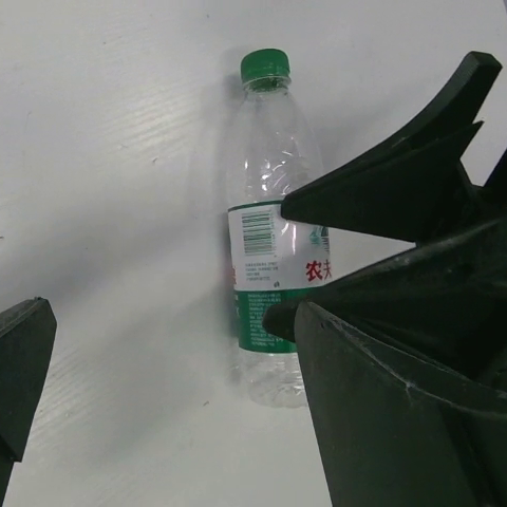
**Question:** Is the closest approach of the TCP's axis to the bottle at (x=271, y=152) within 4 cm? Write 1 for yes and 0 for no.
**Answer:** 0

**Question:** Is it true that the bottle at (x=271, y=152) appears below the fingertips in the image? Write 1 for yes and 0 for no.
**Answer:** 0.

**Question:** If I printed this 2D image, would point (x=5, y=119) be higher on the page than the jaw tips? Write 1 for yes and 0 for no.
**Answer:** 1.

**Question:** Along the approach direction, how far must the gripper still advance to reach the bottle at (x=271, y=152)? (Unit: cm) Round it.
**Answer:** It's 16 cm.

